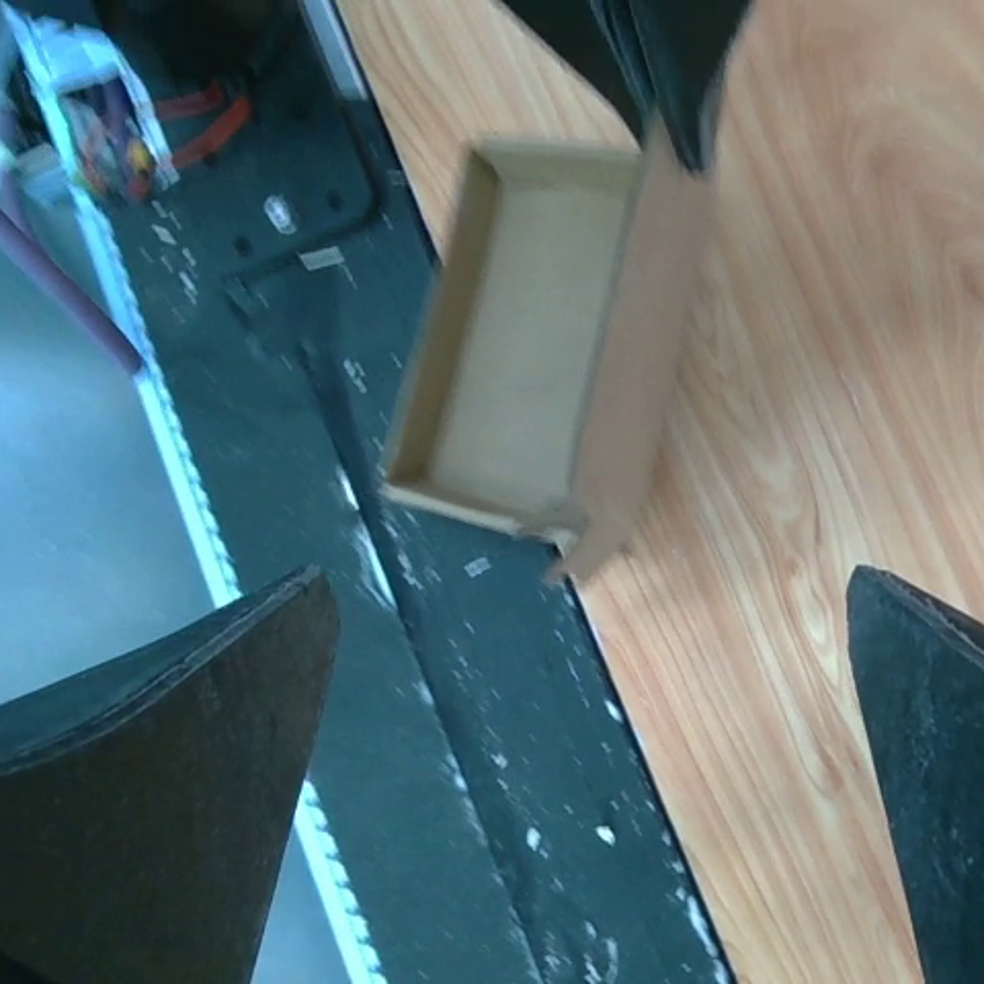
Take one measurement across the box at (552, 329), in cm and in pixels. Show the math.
Physical size ≈ 13.4 cm
Endpoints: (502, 532), (598, 149)
Apparent size = √((598 − 502)² + (532 − 149)²) = 395 px
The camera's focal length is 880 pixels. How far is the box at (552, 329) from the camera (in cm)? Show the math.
Depth = focal length × physical size / apparent size = 880 × 13.4 / 395 = 29.9 cm
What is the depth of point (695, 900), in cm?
30.8
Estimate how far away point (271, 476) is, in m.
0.335
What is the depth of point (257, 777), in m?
0.117
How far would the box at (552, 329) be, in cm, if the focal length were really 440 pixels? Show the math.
Depth = focal length × physical size / apparent size = 440 × 13.4 / 395 = 14.9 cm
